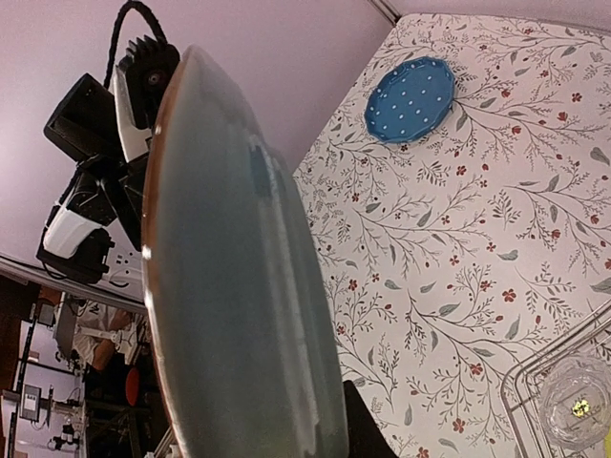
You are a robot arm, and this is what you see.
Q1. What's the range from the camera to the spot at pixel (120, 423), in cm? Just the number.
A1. 275.7

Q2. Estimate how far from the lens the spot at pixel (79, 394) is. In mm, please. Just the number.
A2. 2791

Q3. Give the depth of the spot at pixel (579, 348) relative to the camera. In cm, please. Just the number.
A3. 24.5

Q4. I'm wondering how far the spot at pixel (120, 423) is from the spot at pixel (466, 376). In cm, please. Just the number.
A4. 387.3

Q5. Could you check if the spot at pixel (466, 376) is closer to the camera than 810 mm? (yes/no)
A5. yes

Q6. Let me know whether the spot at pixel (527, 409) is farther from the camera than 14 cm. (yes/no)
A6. yes

